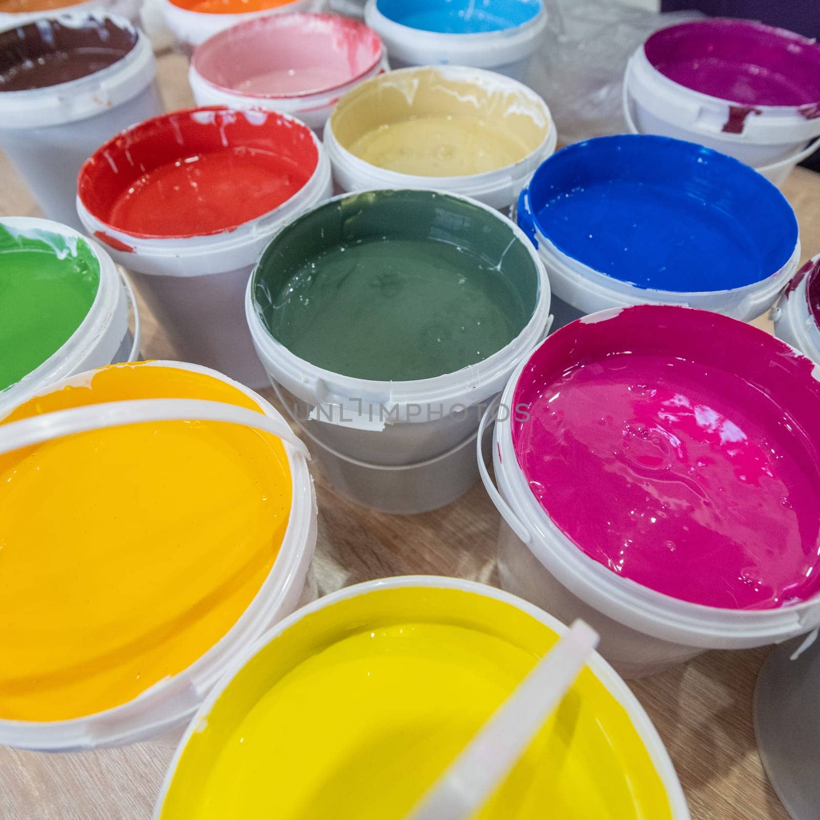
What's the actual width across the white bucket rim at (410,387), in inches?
5.5 in
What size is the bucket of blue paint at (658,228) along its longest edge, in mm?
174 mm
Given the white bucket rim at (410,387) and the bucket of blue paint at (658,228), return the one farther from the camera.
the bucket of blue paint
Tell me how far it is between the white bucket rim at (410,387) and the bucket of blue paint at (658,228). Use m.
0.211 m
